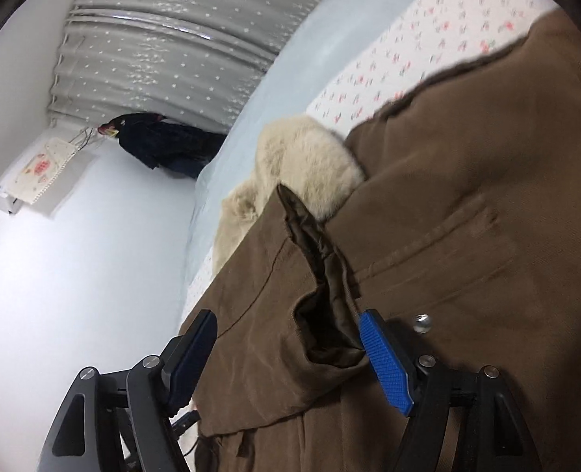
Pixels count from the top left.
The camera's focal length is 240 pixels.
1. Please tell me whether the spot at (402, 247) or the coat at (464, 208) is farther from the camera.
The farther one is the spot at (402, 247).
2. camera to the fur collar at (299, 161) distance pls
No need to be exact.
Looks like 19 cm.
